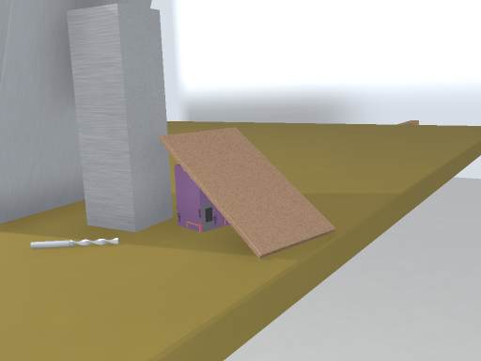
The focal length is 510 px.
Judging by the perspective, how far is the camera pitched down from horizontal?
11°.

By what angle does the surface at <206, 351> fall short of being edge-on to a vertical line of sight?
0°.

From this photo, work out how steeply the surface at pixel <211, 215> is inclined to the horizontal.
90°.

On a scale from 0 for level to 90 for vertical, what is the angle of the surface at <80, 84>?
90°.

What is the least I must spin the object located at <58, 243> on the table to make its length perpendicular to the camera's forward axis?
2°.

